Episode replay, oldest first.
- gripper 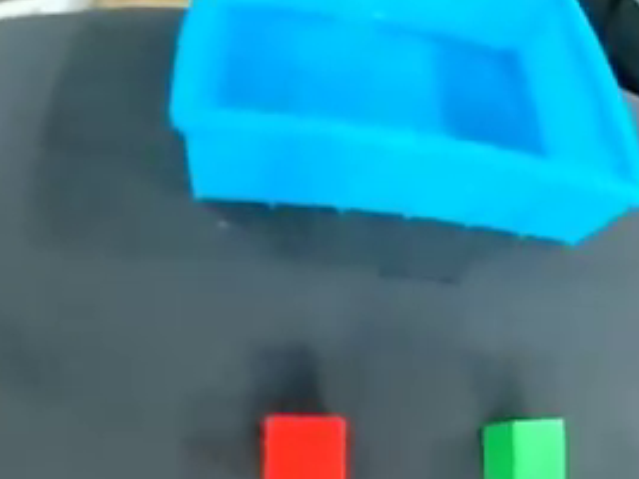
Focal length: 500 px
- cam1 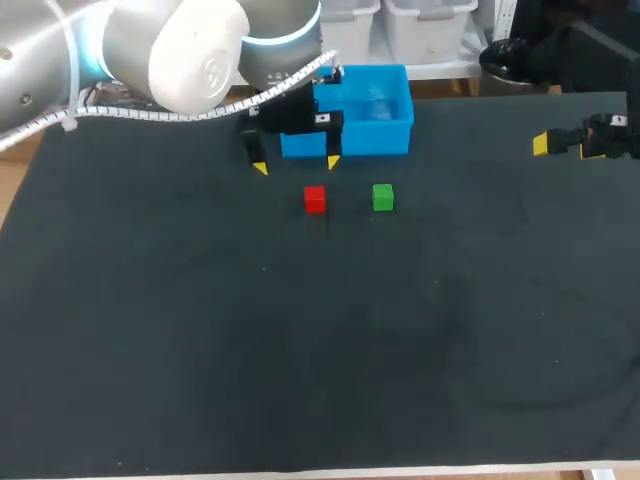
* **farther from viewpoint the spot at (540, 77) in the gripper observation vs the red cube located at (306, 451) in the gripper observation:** The spot at (540, 77) in the gripper observation
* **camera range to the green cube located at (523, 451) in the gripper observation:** 7.6 inches
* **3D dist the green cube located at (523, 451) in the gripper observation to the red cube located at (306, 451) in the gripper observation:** 3.8 inches
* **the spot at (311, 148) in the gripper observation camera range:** 8.1 inches
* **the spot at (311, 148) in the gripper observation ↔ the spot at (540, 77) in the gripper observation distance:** 8.0 inches
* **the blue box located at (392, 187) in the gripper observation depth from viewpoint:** 9.1 inches
